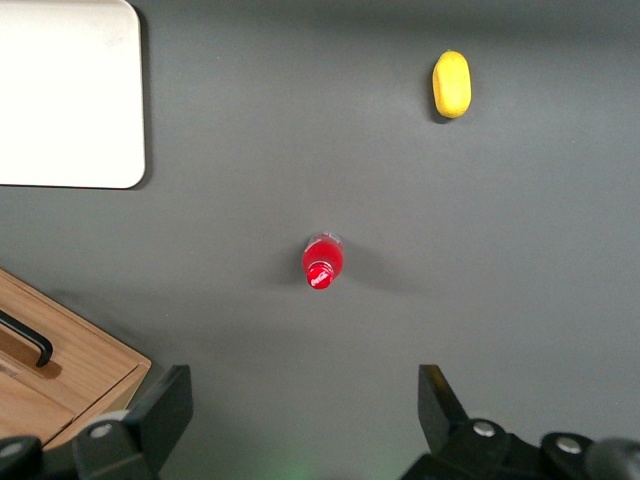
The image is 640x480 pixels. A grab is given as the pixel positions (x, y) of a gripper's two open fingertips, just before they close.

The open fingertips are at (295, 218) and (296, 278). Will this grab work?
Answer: No

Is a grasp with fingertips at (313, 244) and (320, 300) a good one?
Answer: Yes

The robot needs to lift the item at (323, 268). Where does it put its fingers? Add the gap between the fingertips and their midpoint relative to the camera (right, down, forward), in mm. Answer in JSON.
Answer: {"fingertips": [[294, 276], [344, 264]], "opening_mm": 59, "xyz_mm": [-6, 34, 447]}

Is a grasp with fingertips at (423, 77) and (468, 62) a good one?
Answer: Yes

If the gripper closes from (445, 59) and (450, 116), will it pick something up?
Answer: No

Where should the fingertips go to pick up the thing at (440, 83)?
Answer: [[420, 89], [475, 87]]

